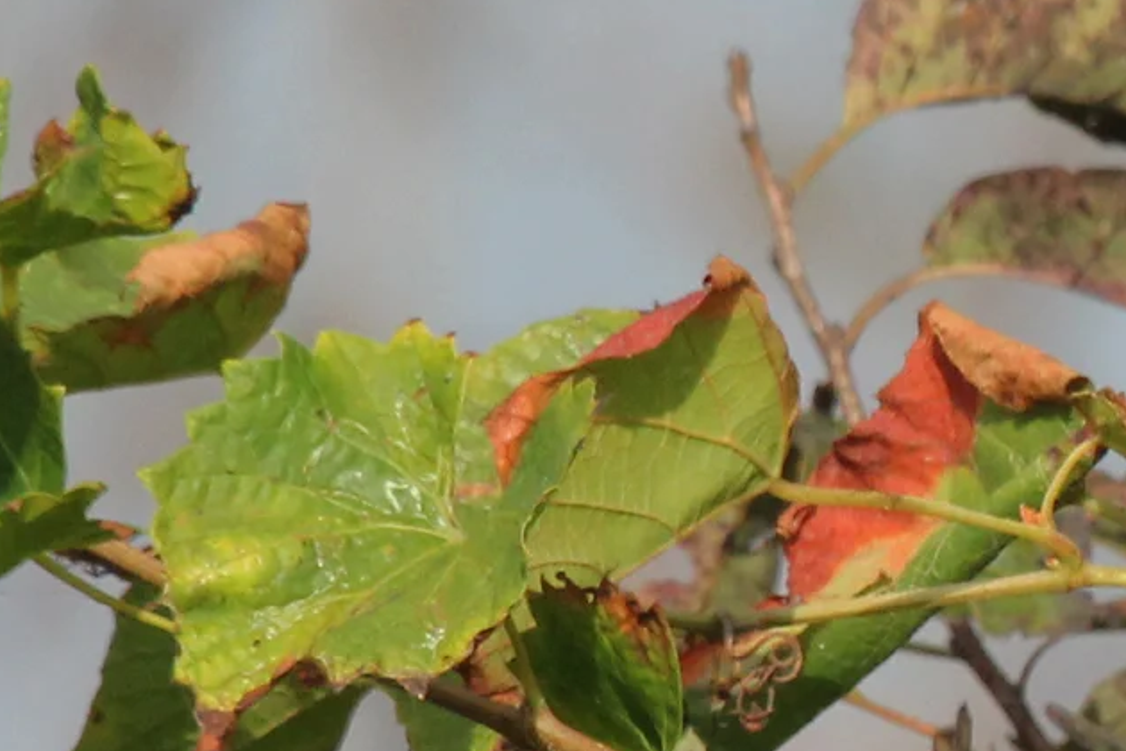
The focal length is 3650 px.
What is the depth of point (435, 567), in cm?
39.0
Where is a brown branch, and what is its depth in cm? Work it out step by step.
Pixel: (790, 240)
Endpoints: (730, 59), (855, 421)
Size in the image = sqrt((855 - 730)**2 + (421 - 59)**2) = 383 px
Physical size ~ 5.7 cm
Distance = focal length * physical size / size in the image = 3650 * 5.7 / 383 = 54.3 cm
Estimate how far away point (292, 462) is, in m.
0.40
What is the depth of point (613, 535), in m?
0.42
